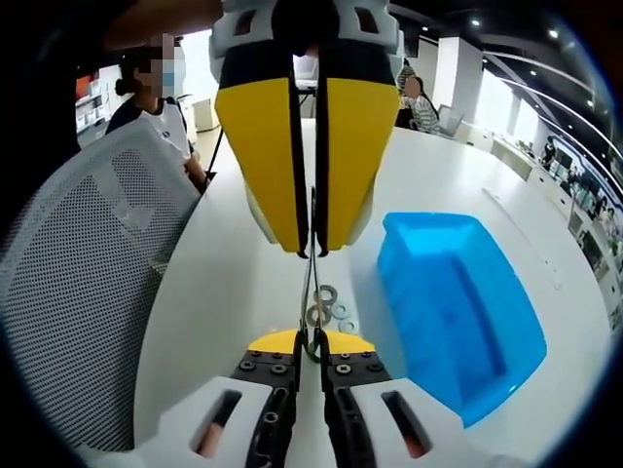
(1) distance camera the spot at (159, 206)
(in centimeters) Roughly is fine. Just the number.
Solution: 20
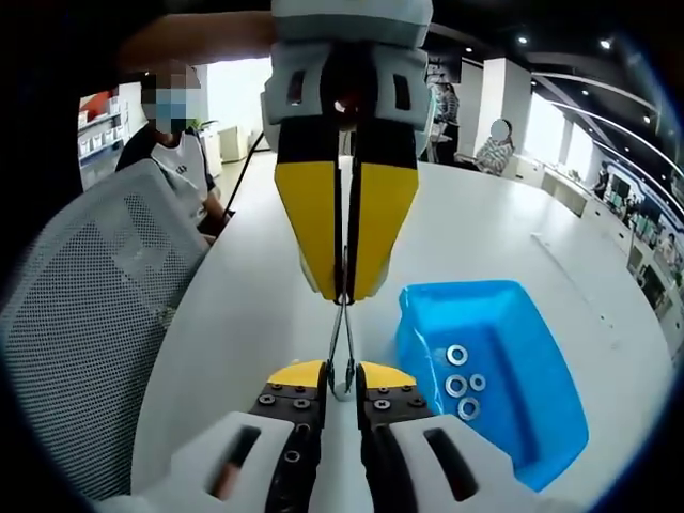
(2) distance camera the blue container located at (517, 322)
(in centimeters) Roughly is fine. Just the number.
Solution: 15
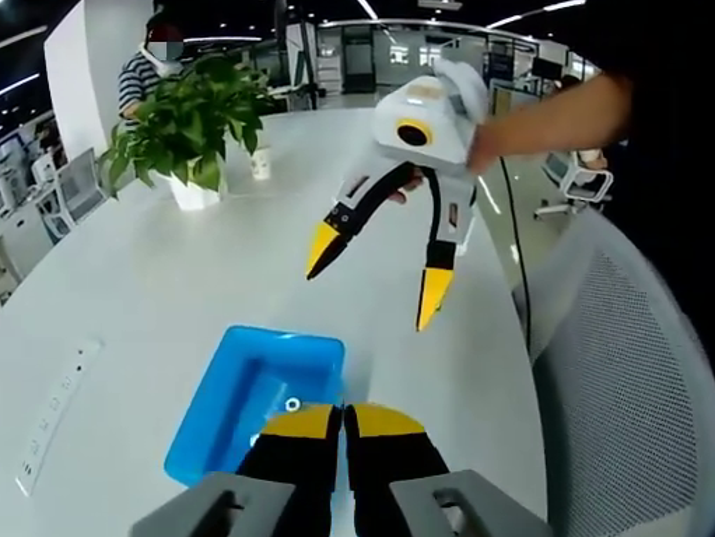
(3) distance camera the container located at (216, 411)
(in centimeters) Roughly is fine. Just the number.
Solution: 24
